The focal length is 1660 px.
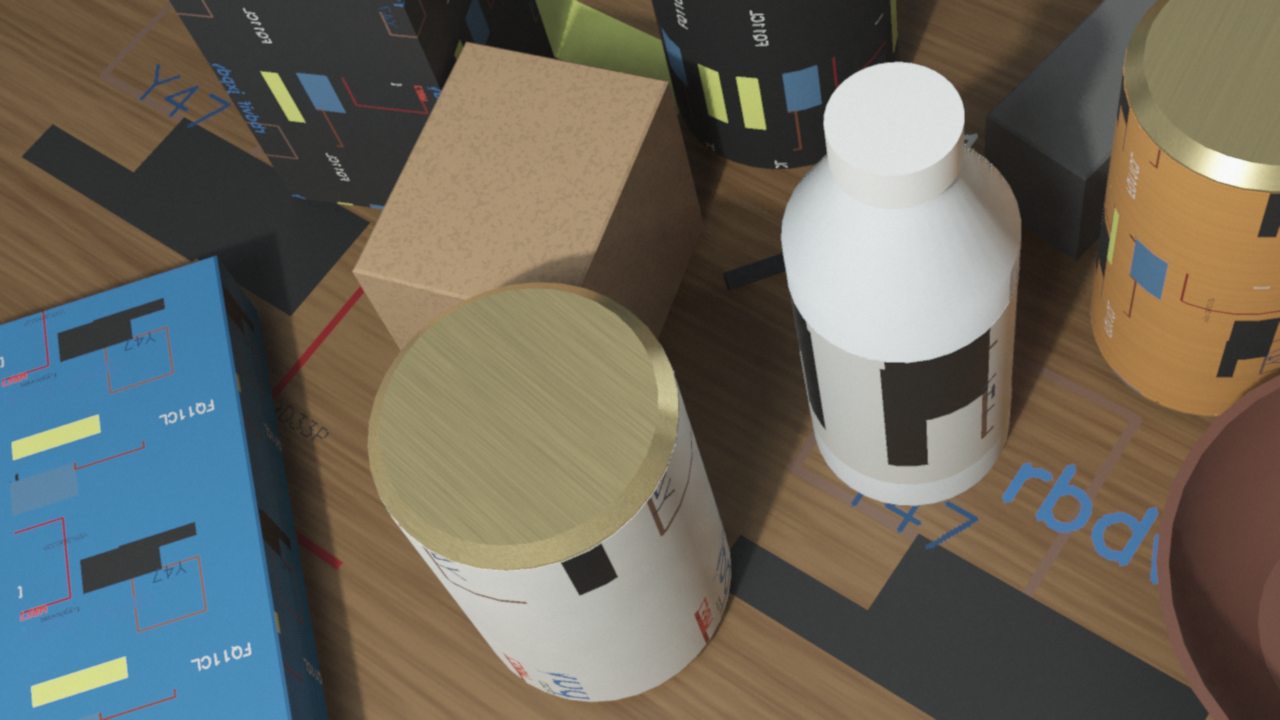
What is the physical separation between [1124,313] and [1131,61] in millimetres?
84

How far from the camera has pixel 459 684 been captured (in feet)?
1.545

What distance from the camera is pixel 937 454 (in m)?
0.445

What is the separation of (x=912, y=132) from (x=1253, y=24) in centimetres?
9.3

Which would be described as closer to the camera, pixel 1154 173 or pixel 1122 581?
pixel 1154 173

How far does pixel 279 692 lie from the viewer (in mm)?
440

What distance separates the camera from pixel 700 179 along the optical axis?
0.539 metres

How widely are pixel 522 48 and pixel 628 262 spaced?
0.107 meters

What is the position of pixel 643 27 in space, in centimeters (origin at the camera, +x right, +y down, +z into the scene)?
(0.1, -11.4, 57.2)

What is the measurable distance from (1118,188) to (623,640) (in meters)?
0.168

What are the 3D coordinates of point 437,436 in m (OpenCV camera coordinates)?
(-0.047, 0.018, 0.384)

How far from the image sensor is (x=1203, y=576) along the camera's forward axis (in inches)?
16.92

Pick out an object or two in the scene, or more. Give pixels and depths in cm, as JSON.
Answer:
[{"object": "can", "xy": [555, 488], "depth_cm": 37.2}, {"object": "bottle", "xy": [904, 290], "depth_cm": 37.9}]

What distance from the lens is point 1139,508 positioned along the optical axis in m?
0.462

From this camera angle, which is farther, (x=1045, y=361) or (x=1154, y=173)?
(x=1045, y=361)

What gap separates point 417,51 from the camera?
466 mm

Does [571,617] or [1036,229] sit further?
[1036,229]

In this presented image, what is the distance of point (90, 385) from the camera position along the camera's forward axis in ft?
1.629
